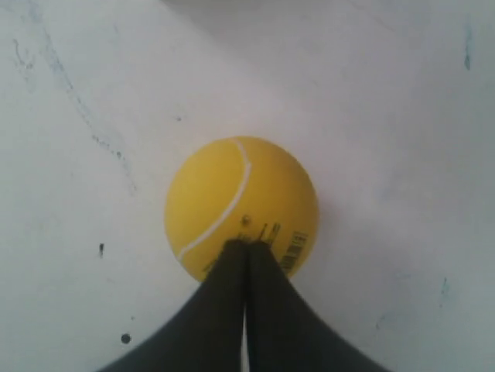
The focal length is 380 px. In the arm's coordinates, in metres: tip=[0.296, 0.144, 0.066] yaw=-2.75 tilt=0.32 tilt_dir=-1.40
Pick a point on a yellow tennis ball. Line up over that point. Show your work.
Yellow tennis ball: pixel (248, 209)
Going straight down, the gripper lands at: (233, 231)
Gap right in the picture: about 0.001 m
Gap up in the picture: about 0.019 m
Picture right, in the arm's axes = (cos(yaw), sin(yaw)) = (cos(-2.75), sin(-2.75)) = (-0.924, -0.382)
Picture up, in the arm's axes = (-sin(yaw), cos(yaw)) = (0.382, -0.924)
Move = gap right * picture right + gap up * picture up = 0.001 * (-0.924, -0.382) + 0.019 * (0.382, -0.924) = (0.006, -0.018) m
New position = tip + move = (0.296, 0.144) + (0.006, -0.018) = (0.302, 0.126) m
Distance to move = sqrt(0.006^2 + (-0.018)^2) = 0.019 m
Lined up already (within 0.02 m)? 0.019 < 0.02, so yes
